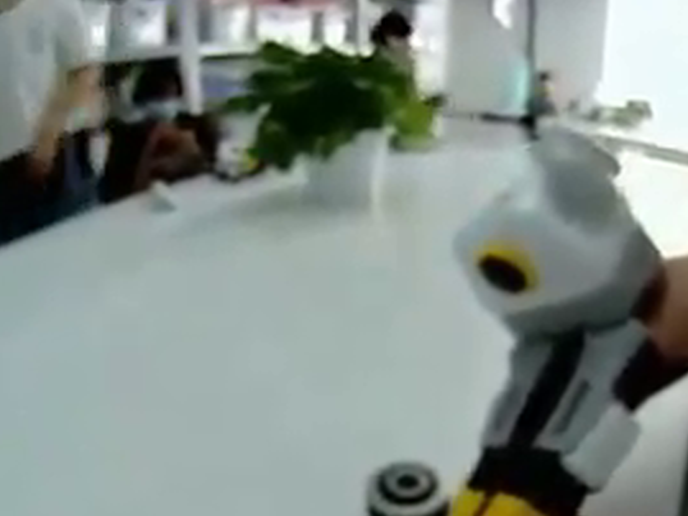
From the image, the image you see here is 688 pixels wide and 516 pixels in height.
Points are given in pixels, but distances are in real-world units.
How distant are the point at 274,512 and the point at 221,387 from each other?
14.6cm

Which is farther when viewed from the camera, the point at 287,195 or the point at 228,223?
the point at 287,195

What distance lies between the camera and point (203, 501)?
0.910 feet

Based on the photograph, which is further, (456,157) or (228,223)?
(456,157)

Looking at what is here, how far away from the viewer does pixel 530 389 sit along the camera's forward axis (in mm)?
228

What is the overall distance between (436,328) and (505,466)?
0.264 m

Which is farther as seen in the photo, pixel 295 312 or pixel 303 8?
pixel 303 8

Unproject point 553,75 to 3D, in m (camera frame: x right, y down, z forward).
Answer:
(1.886, -1.847, 4.751)

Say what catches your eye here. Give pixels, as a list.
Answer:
- person (34, 39)

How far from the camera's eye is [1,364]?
1.575ft

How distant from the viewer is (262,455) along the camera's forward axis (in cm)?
31.5

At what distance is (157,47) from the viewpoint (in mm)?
2217

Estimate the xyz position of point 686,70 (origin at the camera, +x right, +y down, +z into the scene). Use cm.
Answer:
(293.5, -193.3, 406.0)

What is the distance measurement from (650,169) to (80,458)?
1688mm

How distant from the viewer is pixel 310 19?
321.0 centimetres

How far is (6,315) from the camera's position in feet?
2.029

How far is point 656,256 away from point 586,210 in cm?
4.1

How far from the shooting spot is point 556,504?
0.581 feet
